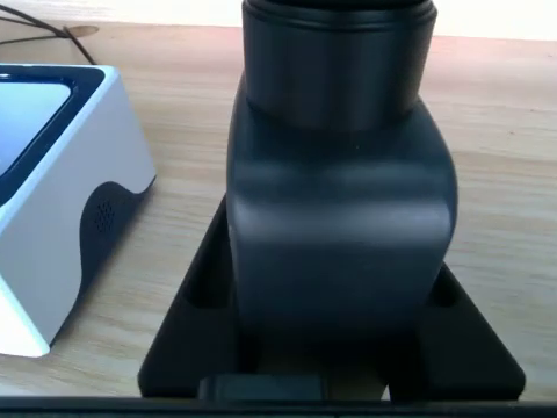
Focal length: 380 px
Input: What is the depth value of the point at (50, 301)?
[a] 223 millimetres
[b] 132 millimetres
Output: [b]
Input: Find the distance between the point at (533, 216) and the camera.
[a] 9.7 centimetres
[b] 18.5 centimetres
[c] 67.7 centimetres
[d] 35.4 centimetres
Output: [b]
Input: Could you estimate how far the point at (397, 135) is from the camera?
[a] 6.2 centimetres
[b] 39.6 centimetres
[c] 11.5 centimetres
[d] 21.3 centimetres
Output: [a]
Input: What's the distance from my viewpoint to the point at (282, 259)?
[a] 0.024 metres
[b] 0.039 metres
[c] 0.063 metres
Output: [c]
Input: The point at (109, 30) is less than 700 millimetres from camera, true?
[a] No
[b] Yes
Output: [b]
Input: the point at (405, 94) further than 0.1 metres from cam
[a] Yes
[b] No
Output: [b]
